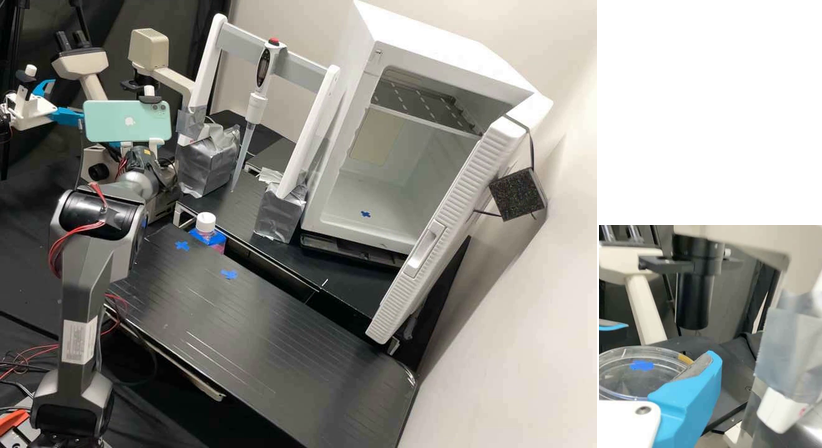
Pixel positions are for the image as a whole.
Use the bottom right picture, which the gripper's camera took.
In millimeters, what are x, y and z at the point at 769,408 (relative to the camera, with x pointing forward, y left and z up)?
(138, -40, -48)

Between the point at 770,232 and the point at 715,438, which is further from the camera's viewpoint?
the point at 715,438

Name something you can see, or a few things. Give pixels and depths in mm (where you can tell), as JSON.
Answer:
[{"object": "clear round petri dish", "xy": [619, 383]}, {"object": "cream microscope", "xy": [646, 311], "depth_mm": 387}]

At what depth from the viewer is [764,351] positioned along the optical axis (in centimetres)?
13.6

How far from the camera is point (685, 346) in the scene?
0.33 metres

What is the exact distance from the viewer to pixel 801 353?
0.388 feet

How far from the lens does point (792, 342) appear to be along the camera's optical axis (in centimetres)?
12.0

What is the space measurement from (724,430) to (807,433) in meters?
0.12

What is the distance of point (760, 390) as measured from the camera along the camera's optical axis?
17.5cm

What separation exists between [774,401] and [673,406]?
0.09 meters

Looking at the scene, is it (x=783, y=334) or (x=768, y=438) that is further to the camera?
(x=768, y=438)

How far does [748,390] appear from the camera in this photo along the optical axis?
0.29 metres

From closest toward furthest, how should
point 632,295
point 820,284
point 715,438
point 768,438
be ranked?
point 820,284 → point 768,438 → point 715,438 → point 632,295

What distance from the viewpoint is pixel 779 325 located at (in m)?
0.12

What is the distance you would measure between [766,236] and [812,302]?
0.06 m

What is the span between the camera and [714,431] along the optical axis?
242 mm

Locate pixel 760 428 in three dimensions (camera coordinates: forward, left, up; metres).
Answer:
(0.178, -0.043, -0.080)

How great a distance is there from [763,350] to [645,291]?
331 millimetres
